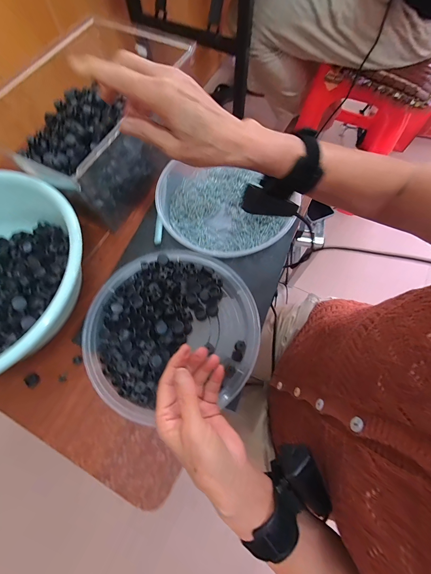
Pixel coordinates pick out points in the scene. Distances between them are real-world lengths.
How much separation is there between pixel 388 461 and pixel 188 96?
0.31 meters

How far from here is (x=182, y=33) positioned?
2.327ft

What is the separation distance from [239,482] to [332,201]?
309mm

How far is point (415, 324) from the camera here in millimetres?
189

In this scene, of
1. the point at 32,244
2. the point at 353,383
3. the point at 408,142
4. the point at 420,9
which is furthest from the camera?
the point at 408,142

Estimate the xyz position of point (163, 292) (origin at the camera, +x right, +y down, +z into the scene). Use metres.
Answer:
(-0.074, 0.008, 0.362)

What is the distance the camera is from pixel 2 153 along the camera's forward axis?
67.5cm

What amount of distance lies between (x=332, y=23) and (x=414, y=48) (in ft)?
0.68

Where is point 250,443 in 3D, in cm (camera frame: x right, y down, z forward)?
(6.0, 27.3, 44.5)

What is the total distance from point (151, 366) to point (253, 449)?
0.832 ft

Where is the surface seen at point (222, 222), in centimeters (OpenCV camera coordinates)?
(1.1, -10.9, 42.7)

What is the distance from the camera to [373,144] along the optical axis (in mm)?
1235

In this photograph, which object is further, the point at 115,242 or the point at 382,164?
the point at 115,242

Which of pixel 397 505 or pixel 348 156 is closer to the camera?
pixel 397 505

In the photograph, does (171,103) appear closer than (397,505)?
No

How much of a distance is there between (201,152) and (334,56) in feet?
2.49

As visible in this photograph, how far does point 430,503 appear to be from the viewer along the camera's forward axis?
14.6cm

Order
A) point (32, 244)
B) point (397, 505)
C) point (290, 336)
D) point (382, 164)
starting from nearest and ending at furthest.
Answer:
point (397, 505) → point (382, 164) → point (32, 244) → point (290, 336)

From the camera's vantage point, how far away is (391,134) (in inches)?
44.73

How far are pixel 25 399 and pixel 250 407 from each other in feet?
1.17

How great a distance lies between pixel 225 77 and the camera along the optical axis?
1.30m

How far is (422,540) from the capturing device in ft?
0.48

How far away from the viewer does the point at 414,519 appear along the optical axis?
0.15 m
